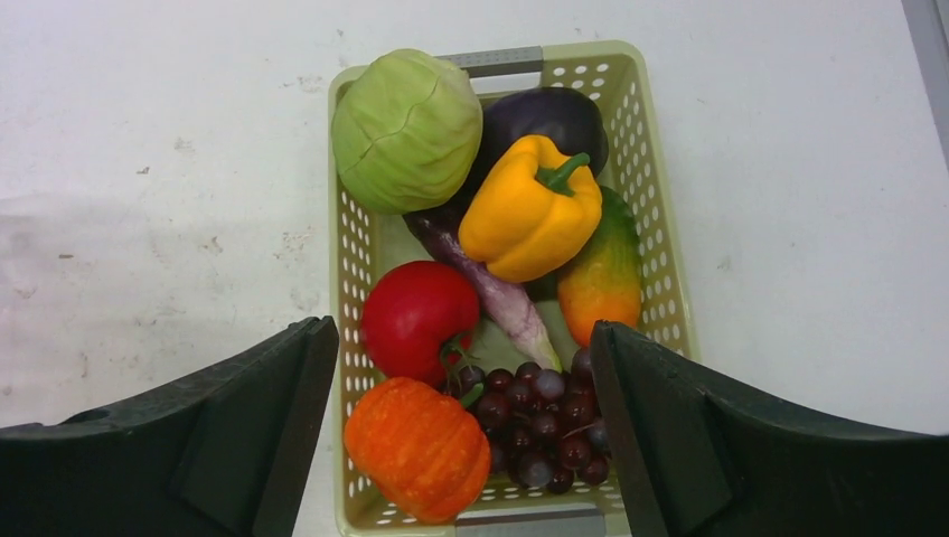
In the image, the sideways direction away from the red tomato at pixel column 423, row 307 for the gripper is right.
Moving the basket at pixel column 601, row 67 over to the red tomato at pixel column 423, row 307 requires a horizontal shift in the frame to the left.
